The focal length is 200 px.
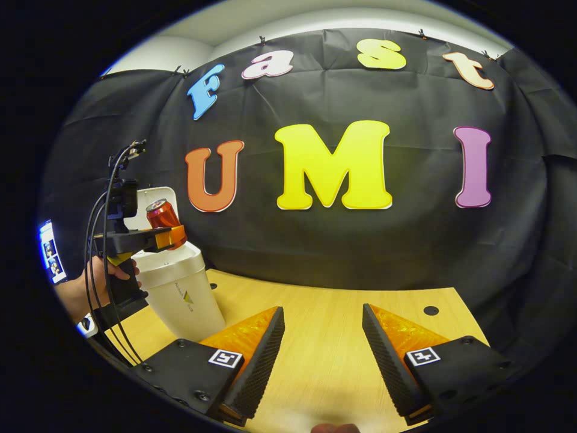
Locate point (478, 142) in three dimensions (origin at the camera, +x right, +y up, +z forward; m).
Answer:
(0.584, 0.289, 0.345)

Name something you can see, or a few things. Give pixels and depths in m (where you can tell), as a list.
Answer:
- pop can [163,214]
- wooden table [329,319]: 0.511 m
- small bright screen [51,258]
- bin [182,288]: 0.378 m

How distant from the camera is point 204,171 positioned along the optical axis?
712 mm

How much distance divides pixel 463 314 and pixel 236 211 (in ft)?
2.962

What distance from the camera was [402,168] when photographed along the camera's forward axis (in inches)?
18.49

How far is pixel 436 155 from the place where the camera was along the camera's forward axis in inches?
16.67

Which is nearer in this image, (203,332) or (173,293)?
(173,293)

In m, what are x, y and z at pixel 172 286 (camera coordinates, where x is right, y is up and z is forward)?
(-0.274, -0.172, 0.357)

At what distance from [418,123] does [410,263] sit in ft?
1.732

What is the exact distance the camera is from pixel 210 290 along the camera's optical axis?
17.69 inches

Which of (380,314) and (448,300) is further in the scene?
(448,300)

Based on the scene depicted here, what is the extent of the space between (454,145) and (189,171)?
0.991 m

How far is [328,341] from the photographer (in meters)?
0.414

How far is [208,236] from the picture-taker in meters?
0.763

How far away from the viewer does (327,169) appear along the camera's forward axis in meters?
0.548

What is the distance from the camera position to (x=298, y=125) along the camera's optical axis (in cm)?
56.3

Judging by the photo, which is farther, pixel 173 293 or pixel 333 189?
pixel 333 189

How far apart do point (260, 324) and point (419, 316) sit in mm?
595
